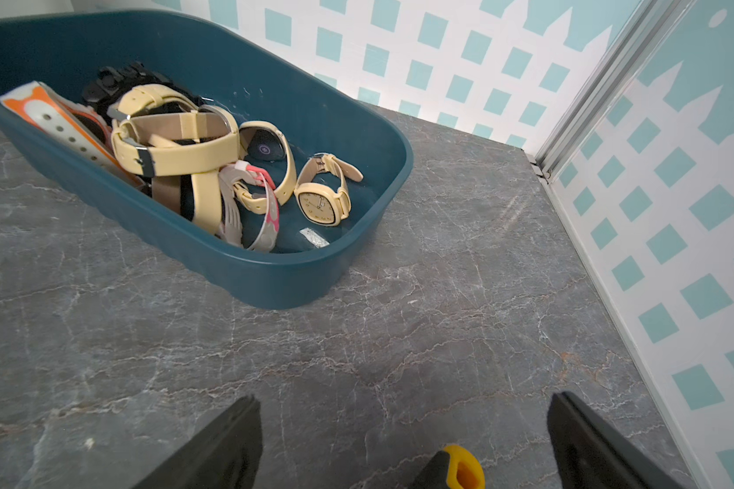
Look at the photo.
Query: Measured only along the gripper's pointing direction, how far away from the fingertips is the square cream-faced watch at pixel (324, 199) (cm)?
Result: I'd say 14.4 centimeters.
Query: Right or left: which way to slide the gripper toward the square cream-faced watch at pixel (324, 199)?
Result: I'm going with left.
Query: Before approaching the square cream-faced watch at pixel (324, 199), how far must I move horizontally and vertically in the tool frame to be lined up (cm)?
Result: It's 6.0 centimeters to the left and 2.4 centimeters up in the gripper's frame.
